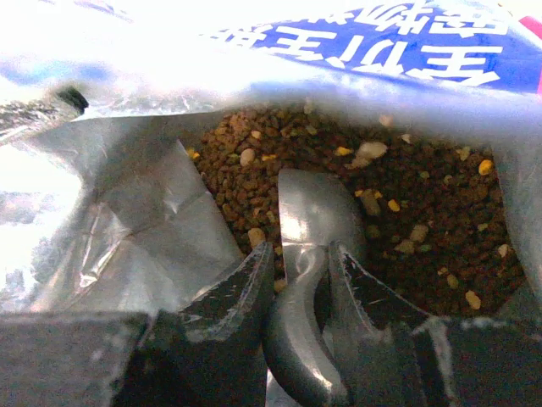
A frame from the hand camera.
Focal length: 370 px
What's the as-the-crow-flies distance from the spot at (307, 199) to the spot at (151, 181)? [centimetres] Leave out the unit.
9.9
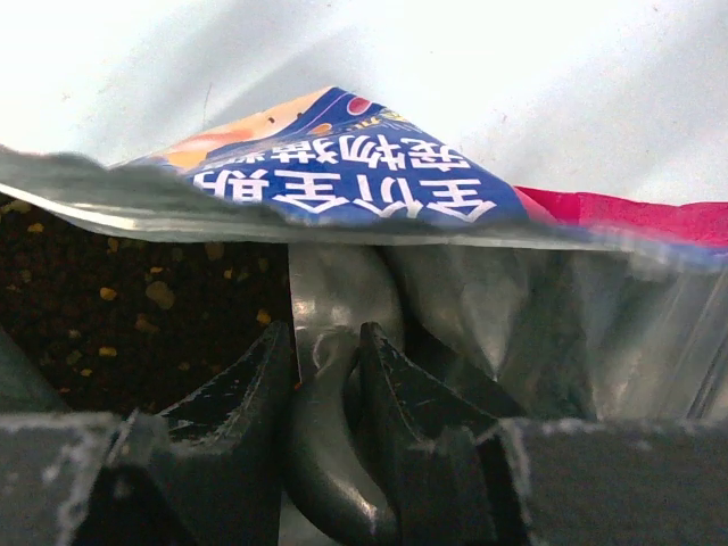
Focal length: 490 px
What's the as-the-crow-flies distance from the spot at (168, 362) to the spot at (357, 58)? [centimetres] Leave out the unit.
26.0
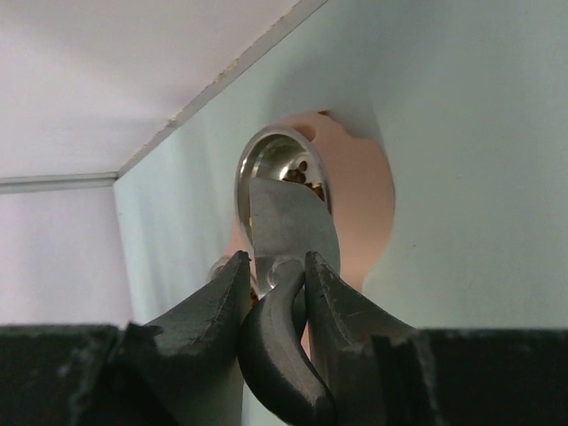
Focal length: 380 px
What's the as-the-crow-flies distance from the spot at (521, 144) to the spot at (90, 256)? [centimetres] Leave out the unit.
91.0
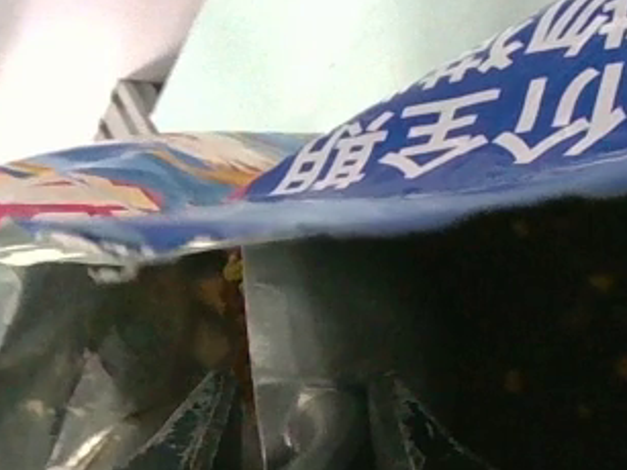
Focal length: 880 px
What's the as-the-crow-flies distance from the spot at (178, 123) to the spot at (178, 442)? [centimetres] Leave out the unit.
54.6
